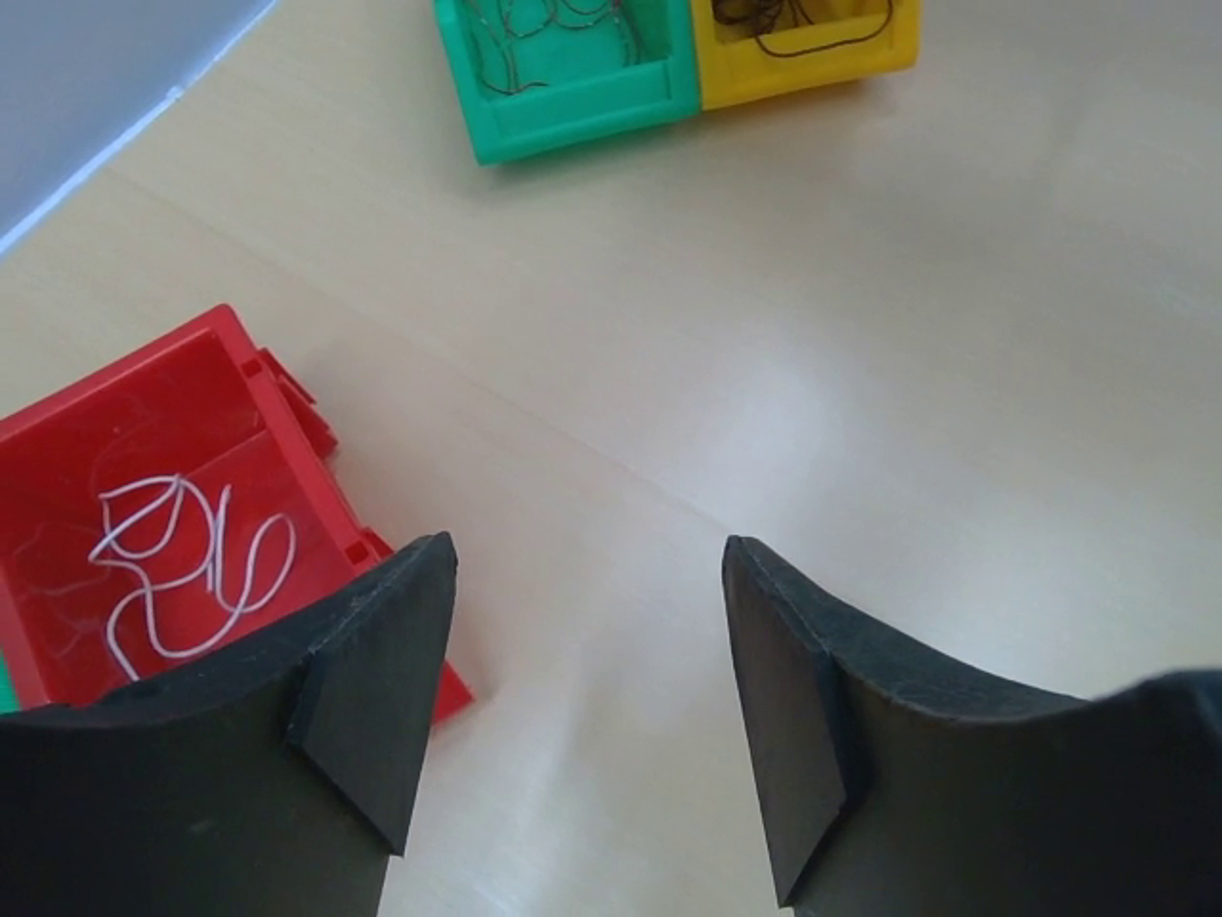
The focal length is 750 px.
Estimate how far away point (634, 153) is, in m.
0.416
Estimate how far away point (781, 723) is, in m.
0.099
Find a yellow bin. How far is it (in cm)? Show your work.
Position in the image: (854, 39)
Endpoints: (697, 54), (917, 54)
Span in pixels = 917 - 697 = 220 px
Real span ≈ 11.7 cm
Distance from the camera = focal length × real span / span in pixels = 750 × 11.7 / 220 = 39.9 cm
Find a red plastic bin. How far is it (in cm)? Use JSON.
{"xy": [201, 405], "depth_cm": 31.9}
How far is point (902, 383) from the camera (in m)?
0.358
